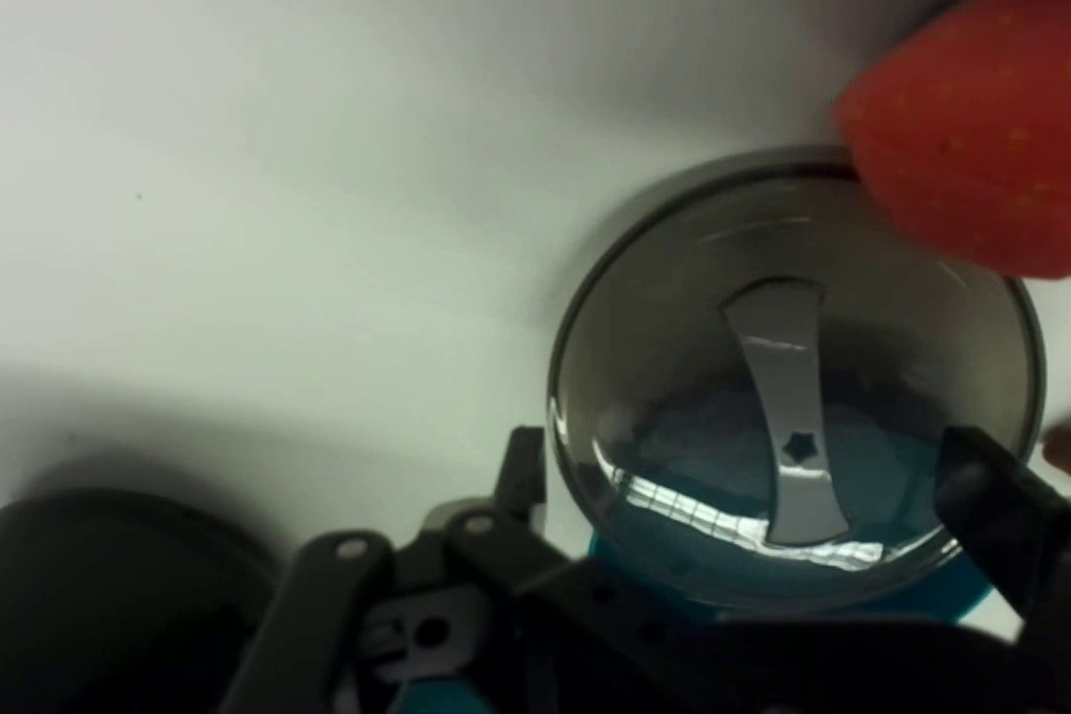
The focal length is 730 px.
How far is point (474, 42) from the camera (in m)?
0.14
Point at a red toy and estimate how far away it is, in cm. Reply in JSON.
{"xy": [1036, 120], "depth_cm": 10.0}
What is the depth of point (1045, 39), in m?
0.10
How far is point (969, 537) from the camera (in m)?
0.15
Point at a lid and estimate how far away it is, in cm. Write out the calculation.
Pixel: (776, 353)
Opposite edges: (593, 271), (931, 496)
Size in pixels = √((931 - 593)² + (496 - 271)²) = 406 px
Physical size ≈ 9.2 cm
Distance = focal length × physical size / size in pixels = 730 × 9.2 / 406 = 16.5 cm
